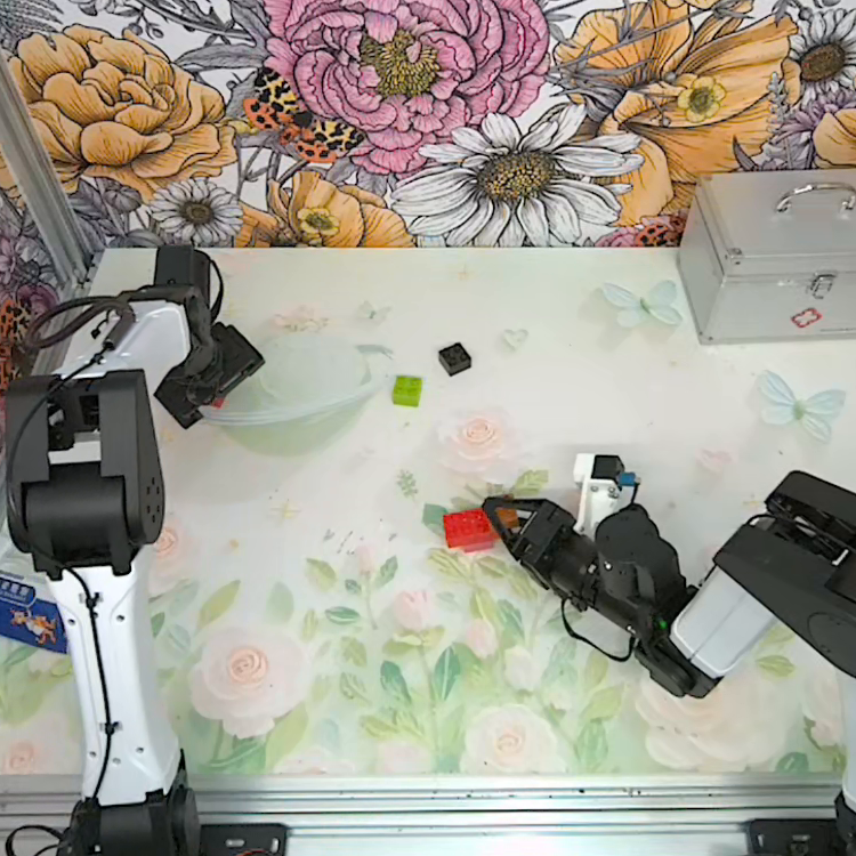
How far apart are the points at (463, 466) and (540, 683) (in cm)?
26.1
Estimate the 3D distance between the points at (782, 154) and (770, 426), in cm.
36.6
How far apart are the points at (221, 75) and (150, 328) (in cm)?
44.2
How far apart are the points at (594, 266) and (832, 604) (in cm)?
79.3
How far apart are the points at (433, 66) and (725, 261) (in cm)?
42.4
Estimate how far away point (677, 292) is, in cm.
120.6
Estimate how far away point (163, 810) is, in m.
0.650
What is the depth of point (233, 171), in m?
1.163
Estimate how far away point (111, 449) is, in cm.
60.2
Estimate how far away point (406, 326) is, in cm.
116.1
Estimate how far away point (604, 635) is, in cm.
82.4
